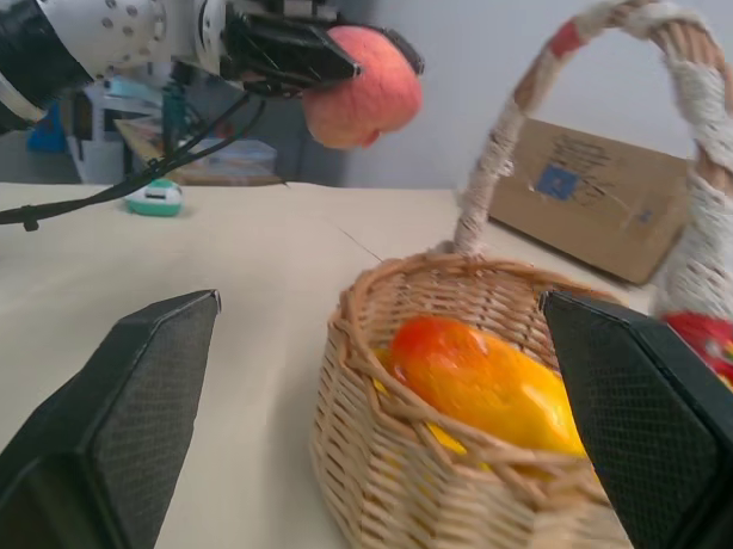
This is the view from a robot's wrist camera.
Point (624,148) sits 27 inches from the camera.
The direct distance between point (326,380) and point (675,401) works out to 8 inches.
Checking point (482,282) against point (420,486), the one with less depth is point (420,486).
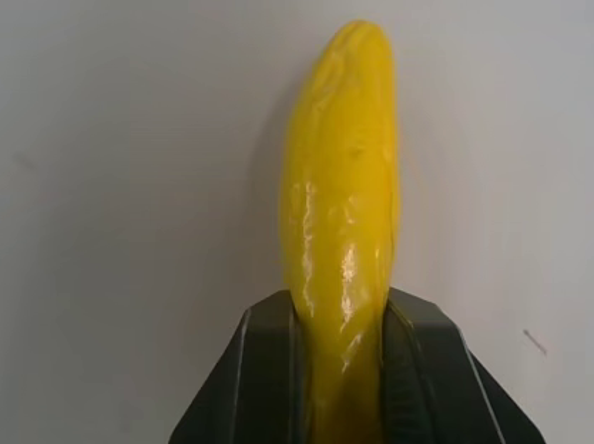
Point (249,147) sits 5 inches from the camera.
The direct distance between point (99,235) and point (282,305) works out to 2 inches.
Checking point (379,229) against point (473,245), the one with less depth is point (379,229).
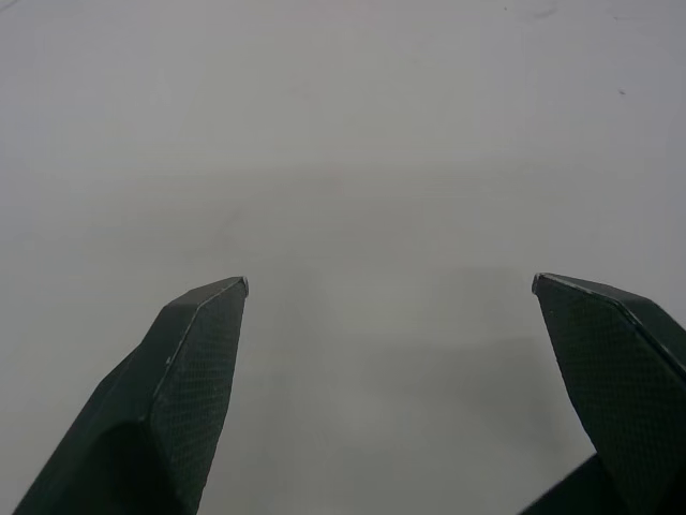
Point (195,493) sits 3 inches from the camera.
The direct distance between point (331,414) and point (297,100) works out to 5 inches.
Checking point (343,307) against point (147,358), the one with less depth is point (147,358).
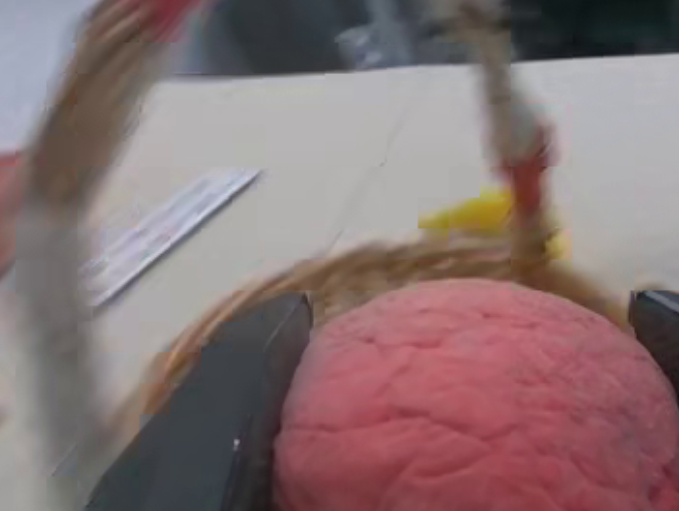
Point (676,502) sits 3 inches from the camera.
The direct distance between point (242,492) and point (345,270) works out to 11 inches.
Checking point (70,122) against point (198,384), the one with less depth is point (198,384).
